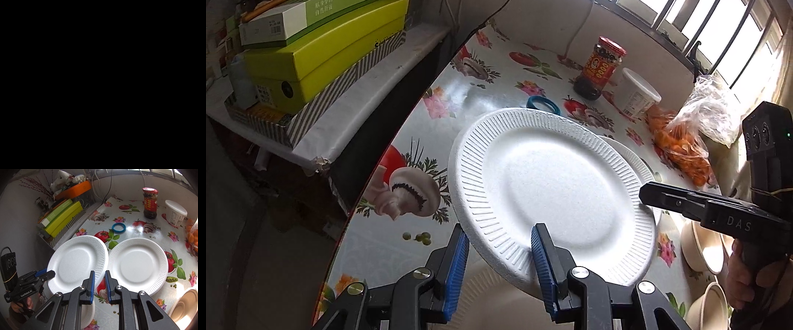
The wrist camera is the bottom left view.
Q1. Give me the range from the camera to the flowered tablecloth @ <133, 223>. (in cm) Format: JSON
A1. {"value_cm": 27}

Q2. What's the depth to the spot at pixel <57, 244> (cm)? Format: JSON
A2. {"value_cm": 39}

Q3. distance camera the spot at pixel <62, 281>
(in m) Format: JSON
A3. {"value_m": 0.15}

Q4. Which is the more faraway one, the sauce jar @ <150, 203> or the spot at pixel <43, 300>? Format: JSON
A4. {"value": "spot at pixel <43, 300>"}

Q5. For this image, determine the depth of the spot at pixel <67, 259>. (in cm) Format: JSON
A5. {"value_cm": 18}

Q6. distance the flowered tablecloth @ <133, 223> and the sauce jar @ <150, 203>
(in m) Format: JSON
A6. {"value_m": 0.12}

